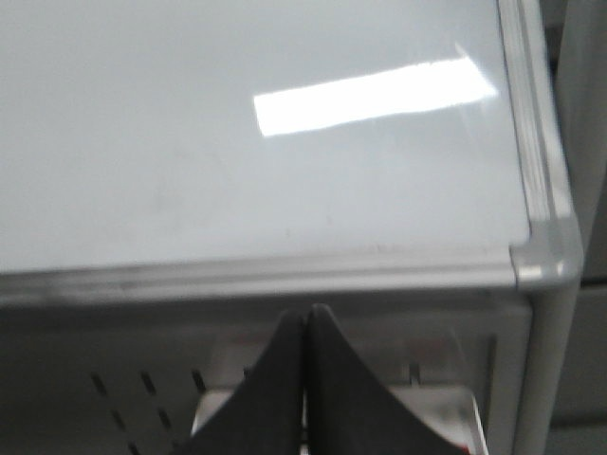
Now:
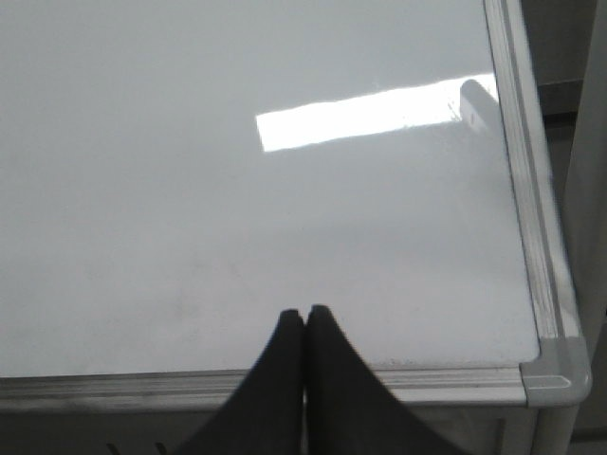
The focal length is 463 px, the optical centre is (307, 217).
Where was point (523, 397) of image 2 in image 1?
[512, 280]
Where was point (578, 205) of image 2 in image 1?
[571, 75]
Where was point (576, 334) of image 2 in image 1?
[568, 213]
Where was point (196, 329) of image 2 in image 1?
[177, 223]
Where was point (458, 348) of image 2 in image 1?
[446, 233]
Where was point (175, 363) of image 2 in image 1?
[156, 257]
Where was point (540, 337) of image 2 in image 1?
[530, 218]
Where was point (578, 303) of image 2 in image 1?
[571, 185]
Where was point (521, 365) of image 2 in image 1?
[510, 246]
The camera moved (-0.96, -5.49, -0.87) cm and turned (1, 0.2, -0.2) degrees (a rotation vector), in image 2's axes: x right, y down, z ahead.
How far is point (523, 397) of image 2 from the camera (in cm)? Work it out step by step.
Match in image 1: (512, 280)
Lens distortion: small
Without the rotation = (512, 280) rotated by (-1, -0.2, 0.2) degrees = (510, 289)
Disparity in y = 289 − 397 = -108 px
Pixels from centre = 289 − 217 = 72 px
Depth = (focal length × move down − pixels from centre × move ahead) ÷ disparity = (463 × (-5.49) − 72 × (-0.87)) ÷ (-108) = (-2541.87 − (-62.64)) ÷ (-108) = -2479.23 ÷ (-108) = 23.0 cm
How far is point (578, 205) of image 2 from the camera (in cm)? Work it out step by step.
Match in image 1: (571, 75)
Lens distortion: small
Without the rotation = (571, 75) rotated by (-1, -0.2, 0.2) degrees = (568, 85)
Disparity in y = 85 − 205 = -120 px
Pixels from centre = 85 − 217 = -132 px
Depth = (focal length × move down − pixels from centre × move ahead) ÷ disparity = (463 × (-5.49) − (-132) × (-0.87)) ÷ (-120) = (-2541.87 − 114.84) ÷ (-120) = -2656.71 ÷ (-120) = 22.1 cm
